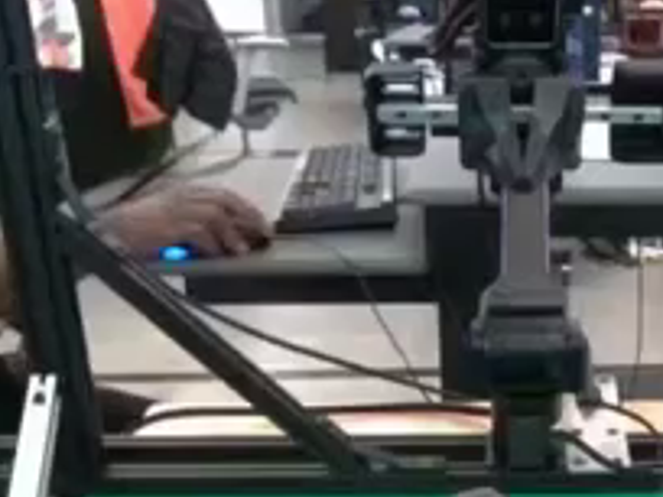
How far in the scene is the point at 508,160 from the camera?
1.909 feet

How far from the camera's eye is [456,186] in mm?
1160

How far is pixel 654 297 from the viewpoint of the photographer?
3163 millimetres

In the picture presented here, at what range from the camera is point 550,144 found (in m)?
0.58

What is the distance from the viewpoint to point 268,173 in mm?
1555

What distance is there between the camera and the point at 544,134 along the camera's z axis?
58.0 cm

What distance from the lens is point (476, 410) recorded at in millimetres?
926

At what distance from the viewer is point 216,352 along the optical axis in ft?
2.71

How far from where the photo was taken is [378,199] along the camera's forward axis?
4.432 feet

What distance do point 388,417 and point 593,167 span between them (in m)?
0.46

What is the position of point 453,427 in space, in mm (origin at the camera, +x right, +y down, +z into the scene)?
(105, 153, 895)

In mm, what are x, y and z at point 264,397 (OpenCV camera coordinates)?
(-48, 116, 828)

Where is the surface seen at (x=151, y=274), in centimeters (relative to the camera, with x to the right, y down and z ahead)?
(-13.0, 2.2, 82.7)
